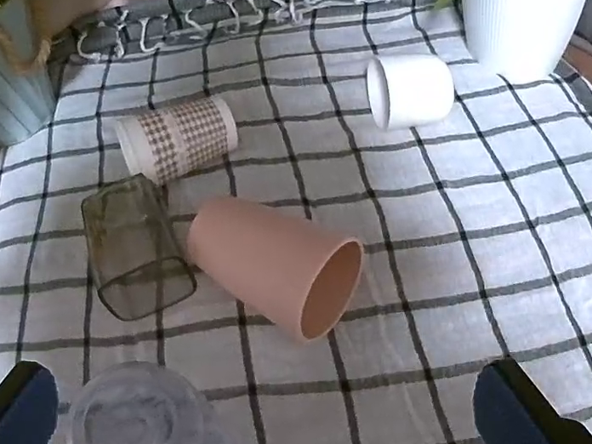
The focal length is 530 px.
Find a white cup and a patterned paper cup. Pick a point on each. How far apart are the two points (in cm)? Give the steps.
White cup: pixel (411, 92), depth ≈ 41.5 cm
Patterned paper cup: pixel (177, 147), depth ≈ 41.8 cm
Offset across the image ≈ 19.8 cm
Depth offset = 41.8 − 41.5 = 0.3 cm
Straight-line distance = √(offset across the image² + depth offset²) = √(19.8² + 0.3²) = 19.8 cm
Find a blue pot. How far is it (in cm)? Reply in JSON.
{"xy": [2, 92], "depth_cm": 47.1}
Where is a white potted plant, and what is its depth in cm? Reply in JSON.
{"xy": [530, 7], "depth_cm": 40.6}
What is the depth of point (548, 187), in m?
0.395
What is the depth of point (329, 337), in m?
0.348
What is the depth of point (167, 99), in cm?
52.0
